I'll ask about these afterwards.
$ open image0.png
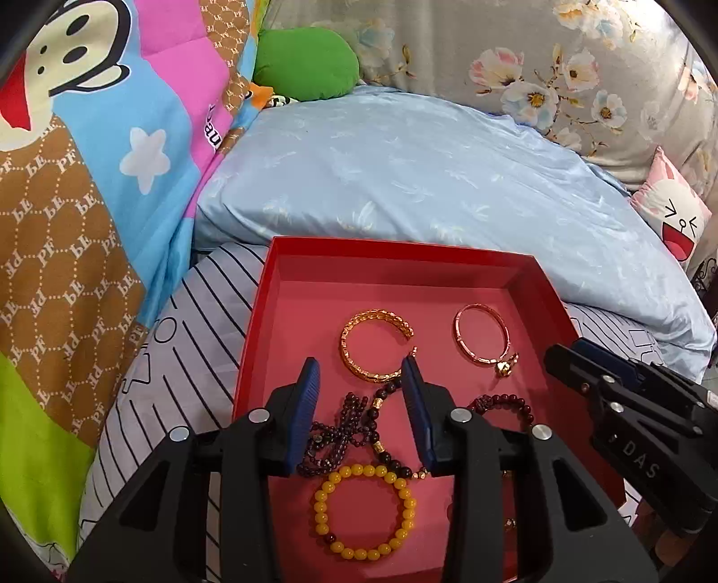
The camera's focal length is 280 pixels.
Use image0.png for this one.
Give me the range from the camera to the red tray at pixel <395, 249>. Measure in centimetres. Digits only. 22.0
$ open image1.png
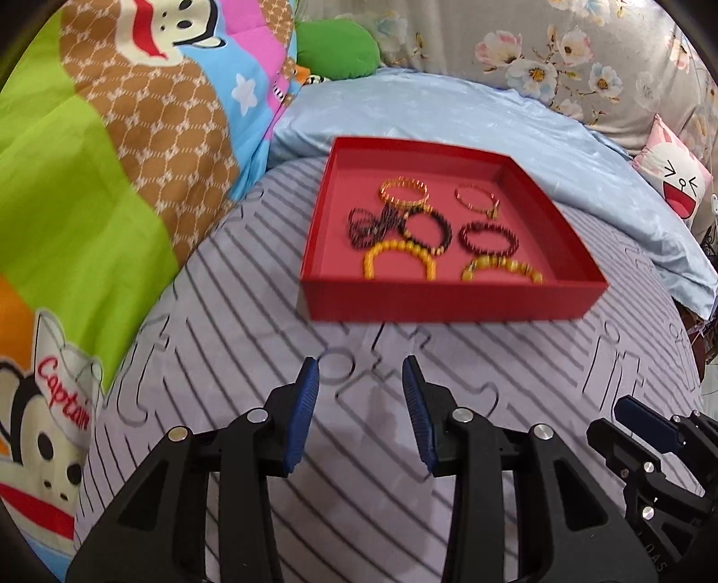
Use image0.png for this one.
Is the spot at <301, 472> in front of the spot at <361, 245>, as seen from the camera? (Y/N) Y
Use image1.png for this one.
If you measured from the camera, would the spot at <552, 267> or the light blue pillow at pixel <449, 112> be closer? spot at <552, 267>
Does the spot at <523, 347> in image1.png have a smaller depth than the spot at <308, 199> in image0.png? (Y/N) Y
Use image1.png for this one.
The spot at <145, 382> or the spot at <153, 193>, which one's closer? spot at <145, 382>
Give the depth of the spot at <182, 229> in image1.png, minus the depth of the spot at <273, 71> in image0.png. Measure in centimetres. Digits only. -29.3
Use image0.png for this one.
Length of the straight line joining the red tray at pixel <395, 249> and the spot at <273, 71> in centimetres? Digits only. 66.0
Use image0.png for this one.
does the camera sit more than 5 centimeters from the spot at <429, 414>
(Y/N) Y
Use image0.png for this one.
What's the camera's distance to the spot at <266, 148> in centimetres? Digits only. 34.2
